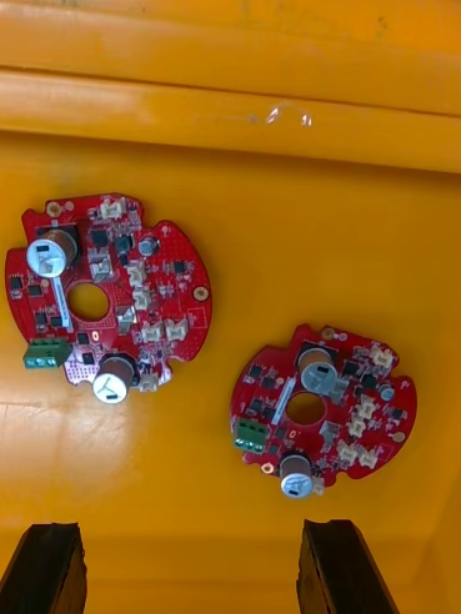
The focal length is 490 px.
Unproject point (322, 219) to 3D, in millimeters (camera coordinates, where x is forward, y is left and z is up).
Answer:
(218, -40, 38)

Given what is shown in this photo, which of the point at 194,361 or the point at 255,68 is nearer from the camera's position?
the point at 255,68

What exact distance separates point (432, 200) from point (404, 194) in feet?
0.045

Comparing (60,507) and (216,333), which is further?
(60,507)

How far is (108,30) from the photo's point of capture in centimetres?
12.2

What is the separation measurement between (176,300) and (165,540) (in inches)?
6.59

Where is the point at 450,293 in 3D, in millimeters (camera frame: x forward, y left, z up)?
(241, -105, 6)

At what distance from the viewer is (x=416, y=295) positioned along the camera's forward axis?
23.9cm

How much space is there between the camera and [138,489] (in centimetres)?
27.3

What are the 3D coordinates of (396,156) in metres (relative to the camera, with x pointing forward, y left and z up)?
(0.144, -0.047, 0.043)

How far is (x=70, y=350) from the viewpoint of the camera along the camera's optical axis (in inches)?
8.72

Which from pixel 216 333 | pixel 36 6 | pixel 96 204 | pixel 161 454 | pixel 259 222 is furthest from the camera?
pixel 161 454

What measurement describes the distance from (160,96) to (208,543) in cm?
26.2

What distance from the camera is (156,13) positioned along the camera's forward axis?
0.177m

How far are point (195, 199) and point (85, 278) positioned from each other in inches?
2.29

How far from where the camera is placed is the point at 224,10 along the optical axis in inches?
7.05

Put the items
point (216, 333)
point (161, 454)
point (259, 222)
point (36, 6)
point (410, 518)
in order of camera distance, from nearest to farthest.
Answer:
point (36, 6), point (259, 222), point (216, 333), point (161, 454), point (410, 518)

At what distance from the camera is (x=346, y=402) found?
248 millimetres

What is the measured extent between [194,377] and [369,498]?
13.5cm

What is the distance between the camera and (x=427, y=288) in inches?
9.39

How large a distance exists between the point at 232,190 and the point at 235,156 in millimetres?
14

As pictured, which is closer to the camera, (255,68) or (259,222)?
(255,68)

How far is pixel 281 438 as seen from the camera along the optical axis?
258 millimetres
